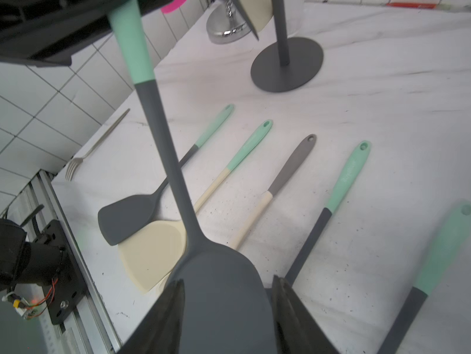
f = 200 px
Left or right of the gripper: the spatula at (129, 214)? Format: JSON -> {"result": "left"}
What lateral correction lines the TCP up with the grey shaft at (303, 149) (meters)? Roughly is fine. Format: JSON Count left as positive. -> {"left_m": -0.12}
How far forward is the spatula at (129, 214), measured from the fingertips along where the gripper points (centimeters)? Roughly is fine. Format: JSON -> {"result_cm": 22}
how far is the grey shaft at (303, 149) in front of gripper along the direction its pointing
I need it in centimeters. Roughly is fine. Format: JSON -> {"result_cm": 23}
